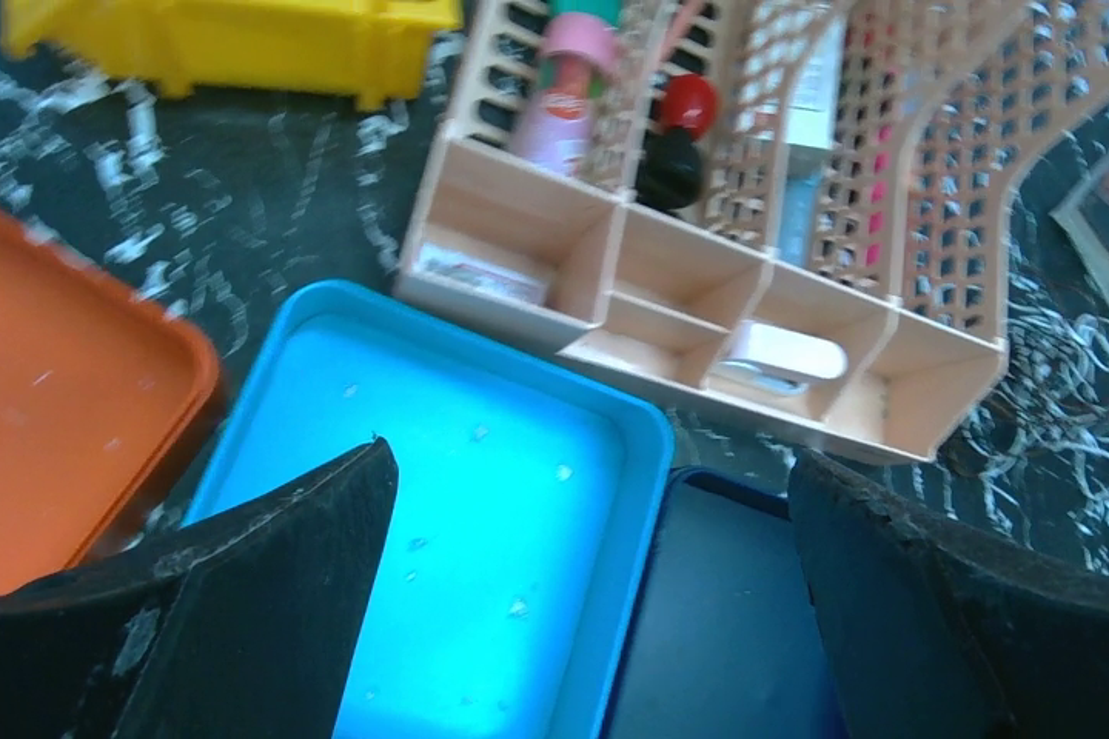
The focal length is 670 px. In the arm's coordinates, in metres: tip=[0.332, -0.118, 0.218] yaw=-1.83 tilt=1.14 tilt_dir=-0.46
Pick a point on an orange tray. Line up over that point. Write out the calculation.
Orange tray: pixel (88, 391)
Where the gripper would land: (434, 493)
Offset right in the picture ≈ -0.149 m
Offset up in the picture ≈ 0.039 m
Picture right, in the arm's axes = (cos(yaw), sin(yaw)) = (cos(-1.83), sin(-1.83)) = (-0.256, -0.967)
Picture up, in the arm's axes = (-sin(yaw), cos(yaw)) = (0.967, -0.256)
Move = offset right · picture right + offset up · picture up = -0.149 · (-0.256, -0.967) + 0.039 · (0.967, -0.256) = (0.076, 0.134) m
Goal = tip + move = (0.332, -0.118) + (0.076, 0.134) = (0.408, 0.016) m
Length of the move = √(0.076² + 0.134²) = 0.154 m
Lined up before moving (within 0.02 m)? 0.154 ≥ 0.02, so no
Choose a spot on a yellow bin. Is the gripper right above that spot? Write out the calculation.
Yellow bin: pixel (338, 46)
Where the gripper would land: (434, 493)
Offset right in the picture ≈ -0.063 m
Offset up in the picture ≈ 0.198 m
Picture right, in the arm's axes = (cos(yaw), sin(yaw)) = (cos(-1.83), sin(-1.83)) = (-0.256, -0.967)
Picture up, in the arm's axes = (-sin(yaw), cos(yaw)) = (0.967, -0.256)
Move = offset right · picture right + offset up · picture up = -0.063 · (-0.256, -0.967) + 0.198 · (0.967, -0.256) = (0.208, 0.010) m
Goal = tip + move = (0.332, -0.118) + (0.208, 0.010) = (0.540, -0.108) m
Length of the move = √(0.208² + 0.010²) = 0.208 m
Lined up (within 0.02 m)? 0.208 ≥ 0.02, so no
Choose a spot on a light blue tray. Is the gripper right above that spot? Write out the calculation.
Light blue tray: pixel (533, 453)
Where the gripper would land: (434, 493)
Offset right in the picture ≈ 0.050 m
Offset up in the picture ≈ 0.022 m
Picture right, in the arm's axes = (cos(yaw), sin(yaw)) = (cos(-1.83), sin(-1.83)) = (-0.256, -0.967)
Picture up, in the arm's axes = (-sin(yaw), cos(yaw)) = (0.967, -0.256)
Move = offset right · picture right + offset up · picture up = 0.050 · (-0.256, -0.967) + 0.022 · (0.967, -0.256) = (0.008, -0.054) m
Goal = tip + move = (0.332, -0.118) + (0.008, -0.054) = (0.340, -0.172) m
Length of the move = √(0.008² + (-0.054)²) = 0.055 m
Lined up (within 0.02 m)? 0.055 ≥ 0.02, so no
